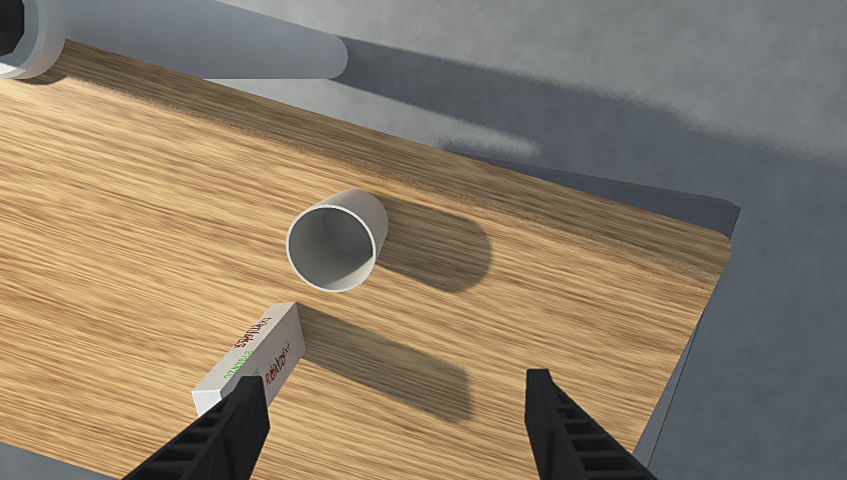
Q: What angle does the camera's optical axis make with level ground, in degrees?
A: 72
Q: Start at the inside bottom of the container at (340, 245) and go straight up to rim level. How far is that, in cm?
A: 6.1
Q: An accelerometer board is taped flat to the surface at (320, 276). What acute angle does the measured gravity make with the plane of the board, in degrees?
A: 2
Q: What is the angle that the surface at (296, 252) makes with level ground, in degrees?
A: 88
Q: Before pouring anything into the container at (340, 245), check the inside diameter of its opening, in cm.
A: 5.3
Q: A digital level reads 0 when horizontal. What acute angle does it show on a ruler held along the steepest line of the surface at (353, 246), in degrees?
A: 0
